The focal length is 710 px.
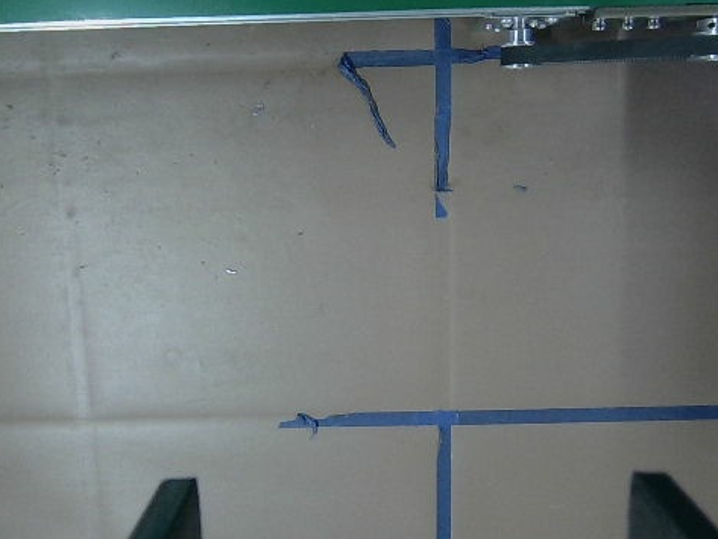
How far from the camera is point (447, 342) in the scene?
47.6cm

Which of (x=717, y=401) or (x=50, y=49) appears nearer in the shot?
(x=50, y=49)

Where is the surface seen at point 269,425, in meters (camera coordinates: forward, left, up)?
(0.491, 0.062, -0.107)

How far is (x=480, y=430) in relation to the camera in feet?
1.60

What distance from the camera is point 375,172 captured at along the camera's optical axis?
45.3 cm

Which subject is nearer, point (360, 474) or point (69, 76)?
point (69, 76)

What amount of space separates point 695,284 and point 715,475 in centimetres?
13.7

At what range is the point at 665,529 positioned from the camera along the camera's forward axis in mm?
130

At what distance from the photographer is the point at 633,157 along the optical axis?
1.468ft

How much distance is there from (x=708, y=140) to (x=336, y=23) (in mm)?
246

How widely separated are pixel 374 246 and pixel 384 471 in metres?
0.16

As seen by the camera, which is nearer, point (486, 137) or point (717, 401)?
point (486, 137)

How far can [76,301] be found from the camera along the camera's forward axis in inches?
18.72

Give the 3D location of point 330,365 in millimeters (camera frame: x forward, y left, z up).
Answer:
(481, 20, -65)

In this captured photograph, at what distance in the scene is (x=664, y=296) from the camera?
466 millimetres

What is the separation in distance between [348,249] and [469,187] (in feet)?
0.29

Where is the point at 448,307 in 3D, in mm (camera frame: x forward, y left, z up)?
(471, -60, -25)

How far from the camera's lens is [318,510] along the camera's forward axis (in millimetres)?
504

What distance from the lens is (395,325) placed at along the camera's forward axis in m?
0.47

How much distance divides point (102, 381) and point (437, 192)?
0.26m

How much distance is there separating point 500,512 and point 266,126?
30.9 centimetres
